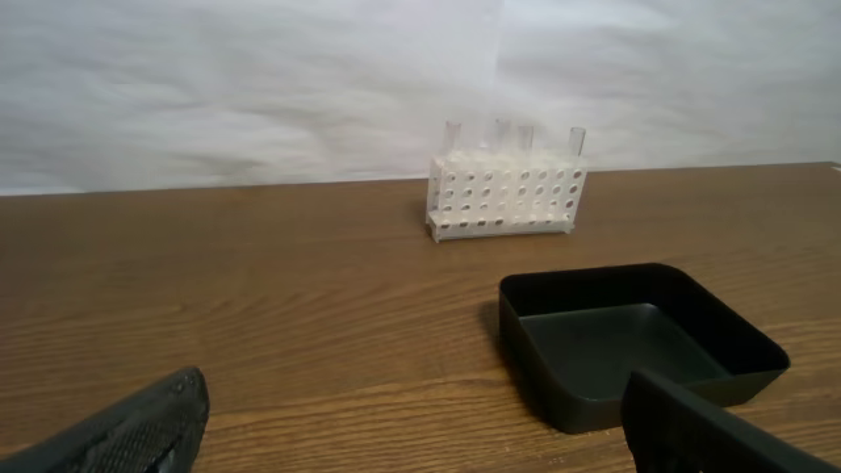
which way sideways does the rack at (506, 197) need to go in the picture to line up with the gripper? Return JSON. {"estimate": "left"}
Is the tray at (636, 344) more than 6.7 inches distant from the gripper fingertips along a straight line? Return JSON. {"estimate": true}
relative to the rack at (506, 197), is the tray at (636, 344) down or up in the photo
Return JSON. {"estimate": "down"}
